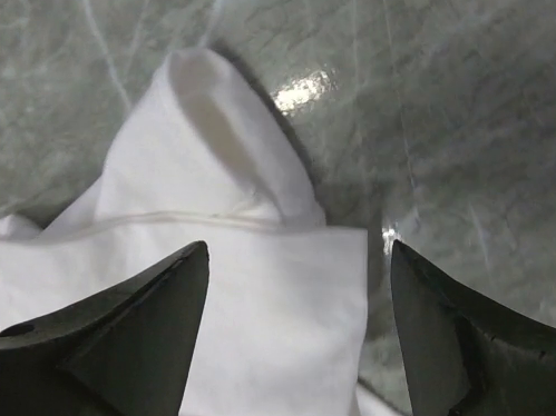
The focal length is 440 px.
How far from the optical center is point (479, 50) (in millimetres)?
147

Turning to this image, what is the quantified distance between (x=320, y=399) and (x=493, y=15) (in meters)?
0.171

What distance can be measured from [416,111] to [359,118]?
2.2cm

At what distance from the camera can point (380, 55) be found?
159 mm

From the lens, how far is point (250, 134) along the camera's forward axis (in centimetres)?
17.9

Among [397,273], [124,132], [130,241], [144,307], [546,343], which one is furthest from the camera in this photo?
[130,241]

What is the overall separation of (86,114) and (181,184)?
61 millimetres

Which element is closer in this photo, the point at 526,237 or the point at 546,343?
the point at 546,343

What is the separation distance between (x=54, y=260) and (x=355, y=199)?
15.7 cm

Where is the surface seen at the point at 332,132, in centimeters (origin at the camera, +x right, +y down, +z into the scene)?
(2.2, -3.0, 17.5)

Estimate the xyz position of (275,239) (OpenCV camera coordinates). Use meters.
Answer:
(-0.001, 0.013, 0.185)

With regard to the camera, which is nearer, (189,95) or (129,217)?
(189,95)

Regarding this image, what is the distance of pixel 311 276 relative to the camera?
18.3 cm

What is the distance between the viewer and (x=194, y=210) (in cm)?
20.0

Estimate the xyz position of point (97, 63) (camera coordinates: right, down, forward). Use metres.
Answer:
(-0.080, -0.065, 0.200)

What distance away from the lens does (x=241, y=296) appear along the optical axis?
203mm

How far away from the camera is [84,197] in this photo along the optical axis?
0.741 feet

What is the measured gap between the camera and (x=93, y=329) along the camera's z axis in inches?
3.15

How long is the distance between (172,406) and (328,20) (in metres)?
0.138

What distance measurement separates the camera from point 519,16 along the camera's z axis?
13.9cm

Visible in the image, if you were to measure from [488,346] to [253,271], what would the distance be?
0.452 ft

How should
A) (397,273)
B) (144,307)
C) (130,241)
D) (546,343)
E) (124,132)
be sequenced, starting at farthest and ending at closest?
(130,241) → (124,132) → (397,273) → (144,307) → (546,343)
